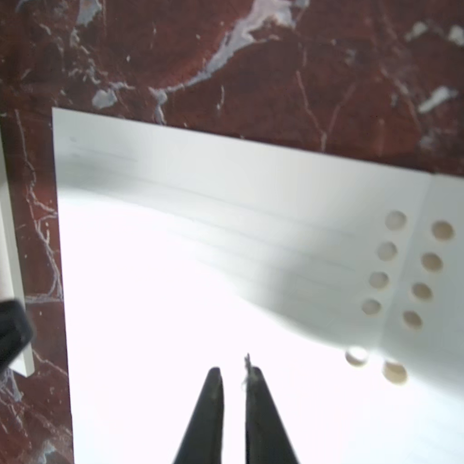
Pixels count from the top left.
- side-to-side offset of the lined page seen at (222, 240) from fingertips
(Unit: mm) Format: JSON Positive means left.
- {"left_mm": 5}
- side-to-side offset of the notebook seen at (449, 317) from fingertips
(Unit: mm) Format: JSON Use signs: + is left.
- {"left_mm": -69}
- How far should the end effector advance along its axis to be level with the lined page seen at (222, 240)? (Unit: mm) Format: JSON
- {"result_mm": 41}
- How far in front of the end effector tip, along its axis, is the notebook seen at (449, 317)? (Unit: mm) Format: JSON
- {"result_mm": 11}
